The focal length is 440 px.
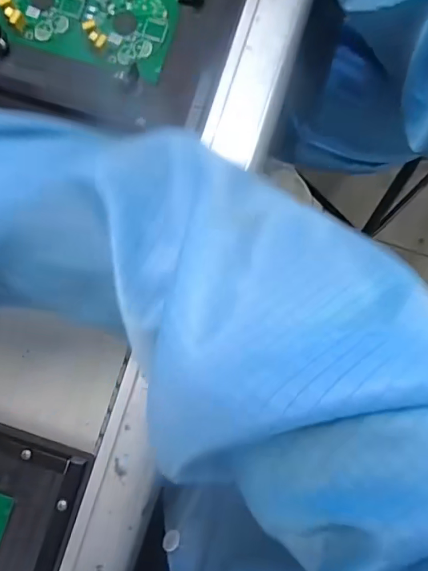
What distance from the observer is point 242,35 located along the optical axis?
335 millimetres

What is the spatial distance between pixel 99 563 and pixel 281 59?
15.07 inches

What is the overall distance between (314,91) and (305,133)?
53 millimetres

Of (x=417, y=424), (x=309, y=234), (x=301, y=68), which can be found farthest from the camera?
(x=301, y=68)

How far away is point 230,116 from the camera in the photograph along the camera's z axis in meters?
0.33

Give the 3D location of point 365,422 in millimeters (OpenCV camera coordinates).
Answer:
(45, 41, 128)

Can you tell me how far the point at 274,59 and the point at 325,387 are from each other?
0.919 feet

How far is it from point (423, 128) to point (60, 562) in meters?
0.42

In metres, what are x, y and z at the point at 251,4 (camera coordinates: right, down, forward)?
(0.029, -0.212, 0.338)

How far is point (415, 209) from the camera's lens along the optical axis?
1.01 m

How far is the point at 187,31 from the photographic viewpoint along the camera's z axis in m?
0.34

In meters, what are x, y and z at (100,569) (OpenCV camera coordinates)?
(-0.078, 0.195, 0.295)

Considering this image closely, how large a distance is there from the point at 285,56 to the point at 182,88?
0.260ft

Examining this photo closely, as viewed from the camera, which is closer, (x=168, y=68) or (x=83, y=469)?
(x=83, y=469)

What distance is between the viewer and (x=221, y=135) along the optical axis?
1.075 feet

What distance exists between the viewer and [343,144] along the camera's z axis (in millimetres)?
618

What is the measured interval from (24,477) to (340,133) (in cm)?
55.1

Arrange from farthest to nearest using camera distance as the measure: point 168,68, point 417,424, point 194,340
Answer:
point 168,68
point 194,340
point 417,424

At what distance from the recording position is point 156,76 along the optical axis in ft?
1.10

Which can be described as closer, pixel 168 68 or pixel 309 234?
pixel 309 234

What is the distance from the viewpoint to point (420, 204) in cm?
101.0

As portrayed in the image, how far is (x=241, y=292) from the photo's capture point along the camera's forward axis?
0.509 feet

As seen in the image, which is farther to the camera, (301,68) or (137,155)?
(301,68)
